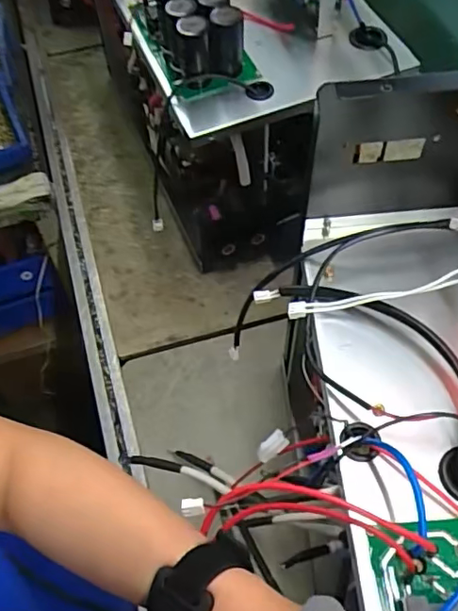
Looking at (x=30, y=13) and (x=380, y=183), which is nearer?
(x=380, y=183)

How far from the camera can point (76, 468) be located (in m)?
0.319

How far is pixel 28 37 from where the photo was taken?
3.656ft

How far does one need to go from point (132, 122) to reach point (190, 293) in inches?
13.81

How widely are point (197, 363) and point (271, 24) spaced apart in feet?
1.346

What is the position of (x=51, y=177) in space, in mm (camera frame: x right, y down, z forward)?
(-292, -208, 926)

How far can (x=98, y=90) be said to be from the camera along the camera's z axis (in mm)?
1032

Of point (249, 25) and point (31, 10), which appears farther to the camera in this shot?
point (31, 10)

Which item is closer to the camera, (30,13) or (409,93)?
(409,93)

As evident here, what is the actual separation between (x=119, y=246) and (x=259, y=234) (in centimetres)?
21.9

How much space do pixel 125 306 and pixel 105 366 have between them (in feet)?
0.301

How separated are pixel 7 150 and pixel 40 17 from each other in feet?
1.421

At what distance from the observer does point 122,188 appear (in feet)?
2.982

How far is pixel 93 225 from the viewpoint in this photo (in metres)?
0.868

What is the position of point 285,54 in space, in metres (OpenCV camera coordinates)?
(0.064, -0.290, 0.675)

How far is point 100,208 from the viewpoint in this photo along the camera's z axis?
0.881 meters

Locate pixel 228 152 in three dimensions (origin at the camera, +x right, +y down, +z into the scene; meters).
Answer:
(-0.001, -0.202, 0.760)

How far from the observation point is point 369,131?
438 mm

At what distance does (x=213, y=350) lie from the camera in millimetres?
740

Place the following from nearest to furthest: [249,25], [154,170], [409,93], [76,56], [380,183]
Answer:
[409,93]
[380,183]
[249,25]
[154,170]
[76,56]

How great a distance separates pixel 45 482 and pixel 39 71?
37.94 inches

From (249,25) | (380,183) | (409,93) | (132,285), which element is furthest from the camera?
(132,285)

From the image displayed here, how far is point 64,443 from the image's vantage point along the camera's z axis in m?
0.340
